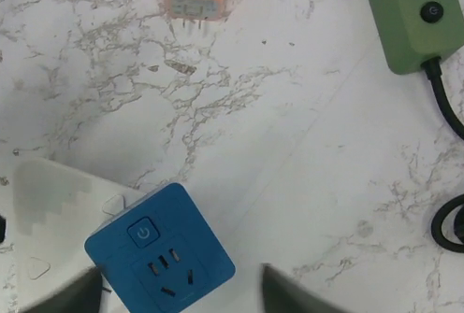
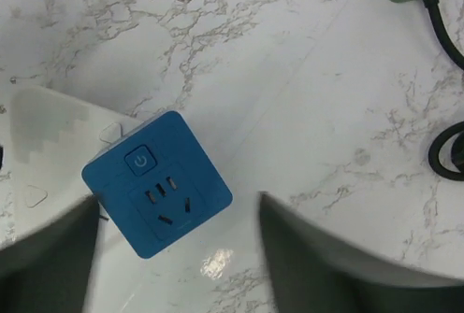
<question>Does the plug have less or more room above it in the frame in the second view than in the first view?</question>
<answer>Less.</answer>
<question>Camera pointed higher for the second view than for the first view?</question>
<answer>No.</answer>
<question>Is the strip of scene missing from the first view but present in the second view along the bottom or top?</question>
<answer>Bottom.</answer>
